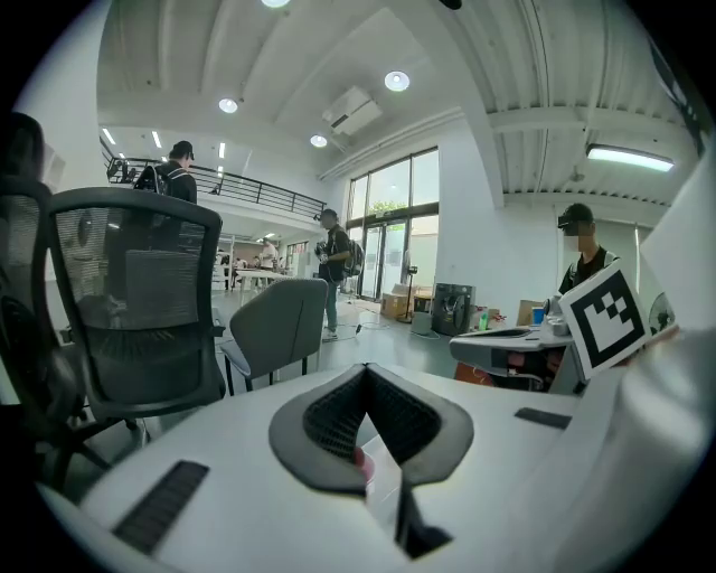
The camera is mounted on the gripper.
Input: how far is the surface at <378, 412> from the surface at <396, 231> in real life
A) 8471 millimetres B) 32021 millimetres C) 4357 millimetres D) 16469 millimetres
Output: C
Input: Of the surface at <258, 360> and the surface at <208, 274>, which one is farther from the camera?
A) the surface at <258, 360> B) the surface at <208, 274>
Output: A
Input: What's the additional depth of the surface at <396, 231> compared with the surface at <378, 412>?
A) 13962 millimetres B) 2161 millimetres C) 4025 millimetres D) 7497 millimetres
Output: C
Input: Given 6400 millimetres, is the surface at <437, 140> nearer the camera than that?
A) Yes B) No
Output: A
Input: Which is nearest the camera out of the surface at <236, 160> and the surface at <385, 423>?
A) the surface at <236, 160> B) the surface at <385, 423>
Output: B
